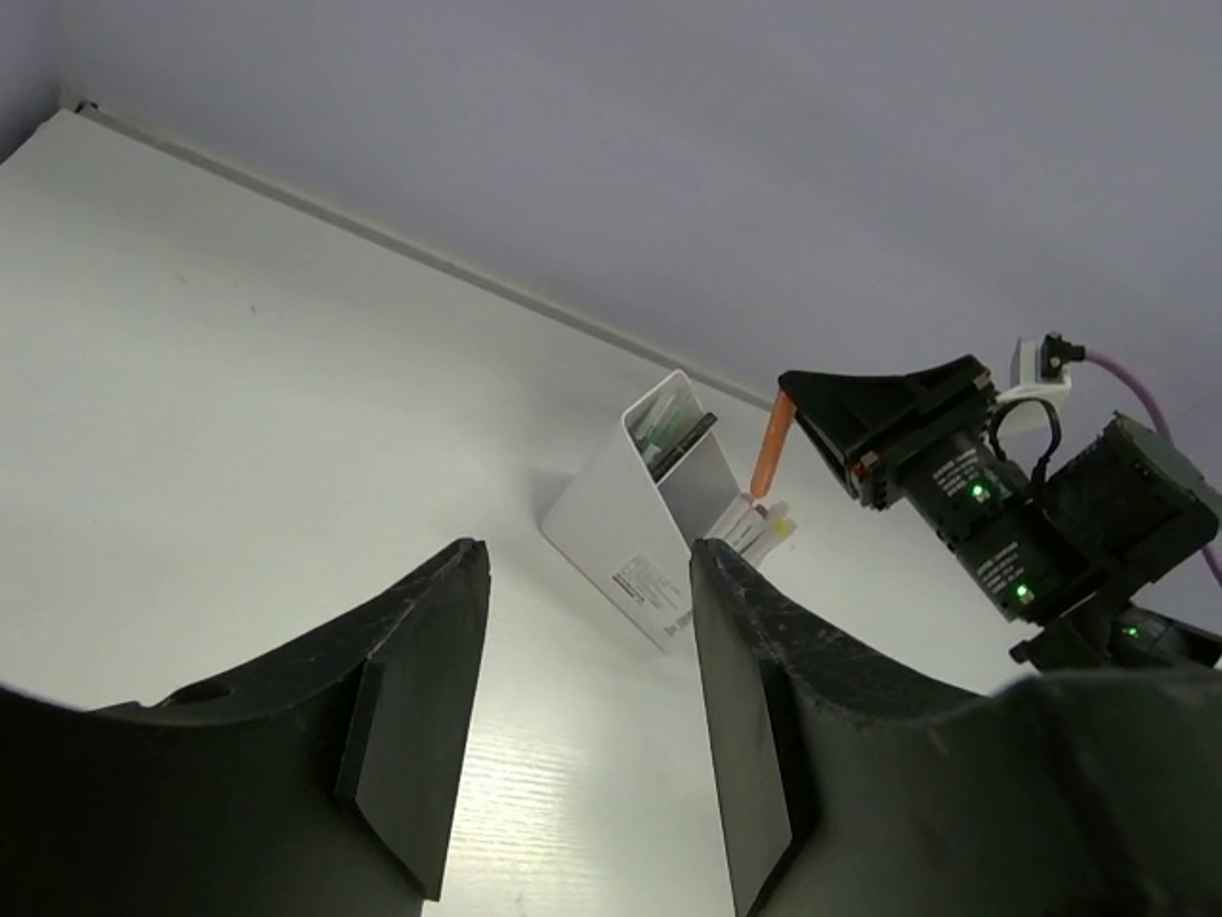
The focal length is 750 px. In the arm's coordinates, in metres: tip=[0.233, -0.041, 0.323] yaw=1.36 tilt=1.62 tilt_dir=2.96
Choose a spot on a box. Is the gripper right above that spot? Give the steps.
Box: pixel (631, 512)
Going straight down, the gripper lands at: (285, 895)
Gap right in the image ≈ 0.147 m
Gap up in the image ≈ 0.235 m
Image right, in the arm's axes = (cos(yaw), sin(yaw)) = (cos(1.36), sin(1.36)) = (0.209, 0.978)
Image up, in the arm's axes = (-sin(yaw), cos(yaw)) = (-0.978, 0.209)
Move = gap right × image right + gap up × image up = 0.147 × (0.209, 0.978) + 0.235 × (-0.978, 0.209) = (-0.199, 0.193) m
Target = tip + move = (0.233, -0.041) + (-0.199, 0.193) = (0.034, 0.152) m
Length of the move = √((-0.199)² + 0.193²) = 0.277 m
Lined up (within 0.02 m)? 0.277 ≥ 0.02, so no
